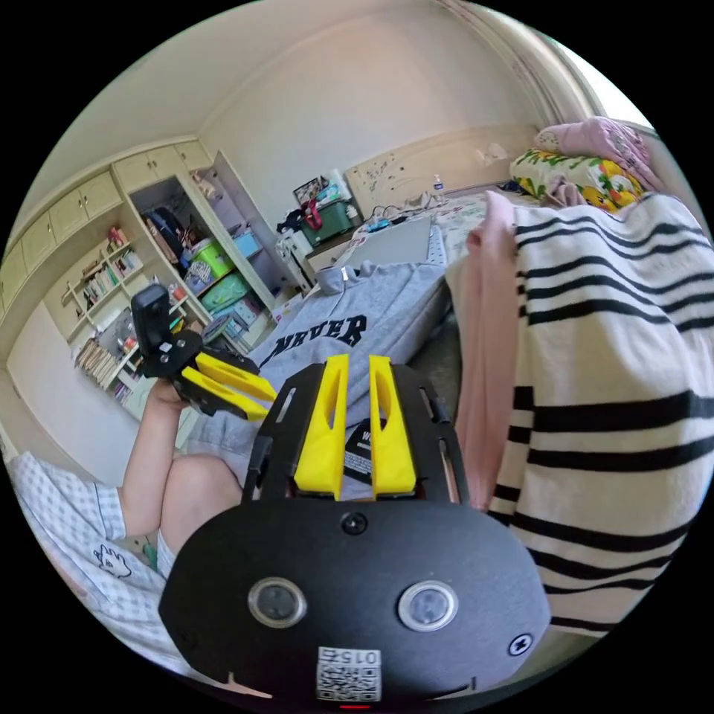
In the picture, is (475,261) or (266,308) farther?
(266,308)

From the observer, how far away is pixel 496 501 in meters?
0.12

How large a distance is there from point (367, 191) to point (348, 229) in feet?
1.72

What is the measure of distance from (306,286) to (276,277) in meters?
1.10

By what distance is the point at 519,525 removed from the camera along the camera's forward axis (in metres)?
0.09

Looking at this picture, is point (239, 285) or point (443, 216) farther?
point (239, 285)

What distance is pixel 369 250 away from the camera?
1236mm

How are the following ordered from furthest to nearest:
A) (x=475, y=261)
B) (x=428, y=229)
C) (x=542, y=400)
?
(x=428, y=229) → (x=475, y=261) → (x=542, y=400)

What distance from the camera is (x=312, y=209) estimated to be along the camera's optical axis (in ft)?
6.33

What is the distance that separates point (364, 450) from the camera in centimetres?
28.4

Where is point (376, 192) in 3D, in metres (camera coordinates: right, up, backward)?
(0.187, 1.957, -1.950)

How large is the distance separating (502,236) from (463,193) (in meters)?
2.42

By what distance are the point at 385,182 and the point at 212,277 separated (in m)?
2.38

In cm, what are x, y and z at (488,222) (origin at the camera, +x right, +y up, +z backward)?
(15.9, 17.5, -19.9)

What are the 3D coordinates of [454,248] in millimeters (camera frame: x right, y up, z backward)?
(373, 453, -714)

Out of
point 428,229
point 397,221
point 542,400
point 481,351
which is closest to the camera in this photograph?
point 542,400

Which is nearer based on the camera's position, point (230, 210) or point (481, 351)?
point (481, 351)

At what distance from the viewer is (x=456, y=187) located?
1.68 metres

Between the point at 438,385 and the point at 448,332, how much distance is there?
125mm

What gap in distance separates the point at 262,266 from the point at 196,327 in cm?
157.9

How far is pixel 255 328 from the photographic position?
8.748 ft

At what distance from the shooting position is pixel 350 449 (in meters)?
0.29

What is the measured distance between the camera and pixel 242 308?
2.62 m
